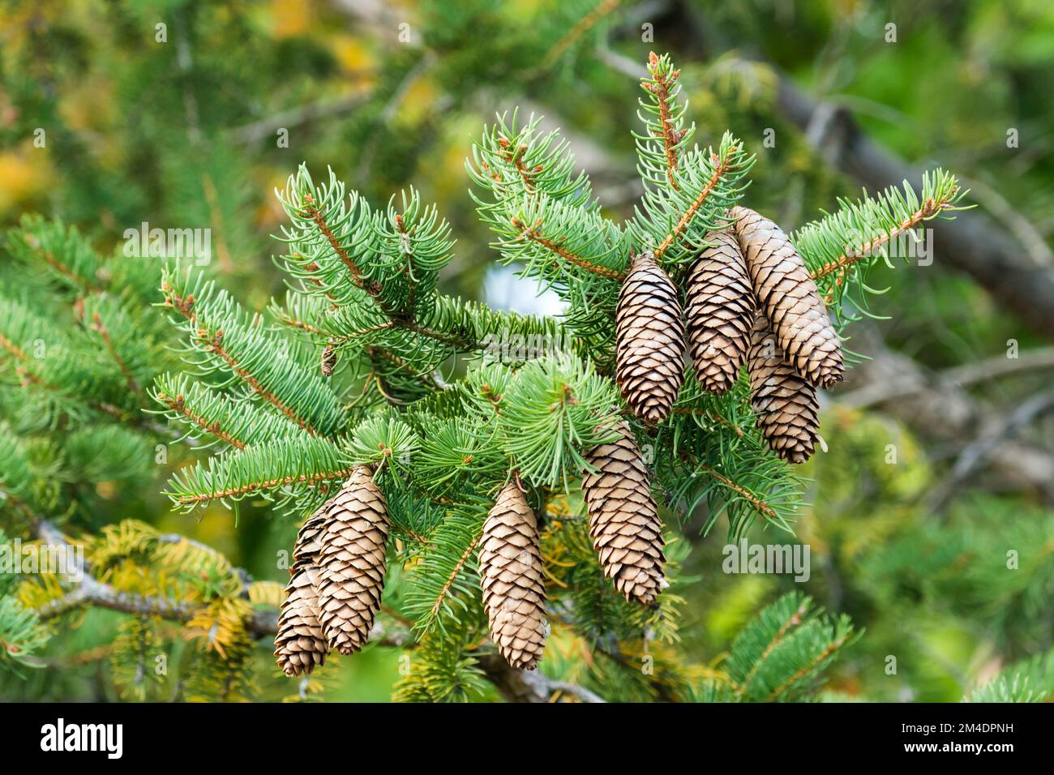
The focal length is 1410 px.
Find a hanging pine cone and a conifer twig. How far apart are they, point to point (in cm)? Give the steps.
Hanging pine cone: pixel (513, 579), depth: about 40.6 cm
Conifer twig: pixel (699, 199), depth: about 41.9 cm
Offset in the image plane: about 12.4 cm
Depth offset = 41.9 - 40.6 = 1.3 cm
Straight-line distance = sqrt(offset in the image plane^2 + depth offset^2) = sqrt(12.4^2 + 1.3^2) = 12.5 cm
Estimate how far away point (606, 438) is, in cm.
40.8
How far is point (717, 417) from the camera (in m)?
0.438
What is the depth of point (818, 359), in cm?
40.6
